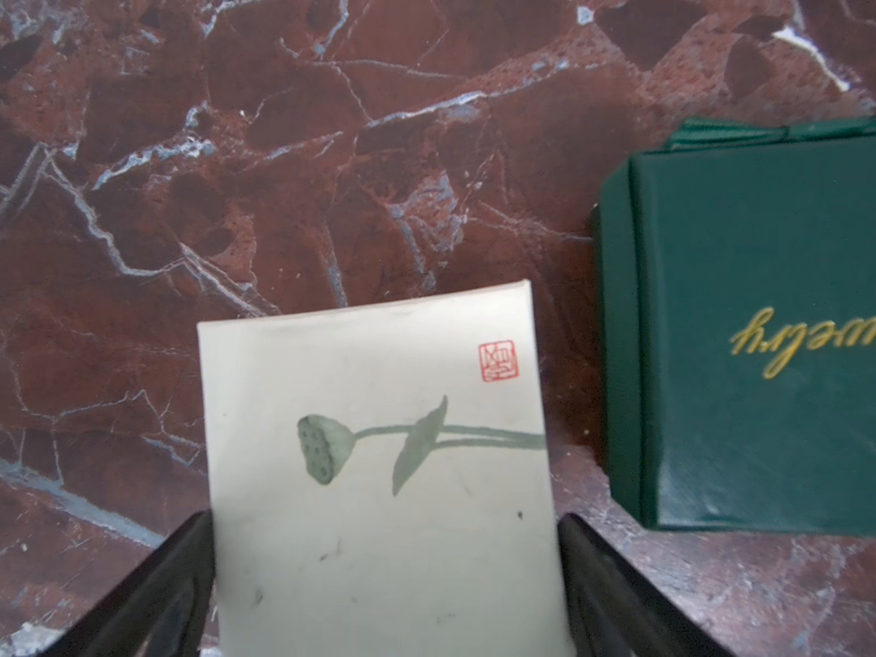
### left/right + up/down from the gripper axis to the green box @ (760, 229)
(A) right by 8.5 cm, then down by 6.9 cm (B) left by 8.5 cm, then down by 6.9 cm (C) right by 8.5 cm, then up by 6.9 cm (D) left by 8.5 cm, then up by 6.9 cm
C

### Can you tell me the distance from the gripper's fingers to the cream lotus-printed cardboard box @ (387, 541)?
0.7 cm

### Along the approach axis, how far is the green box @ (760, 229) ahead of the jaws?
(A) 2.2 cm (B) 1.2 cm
A

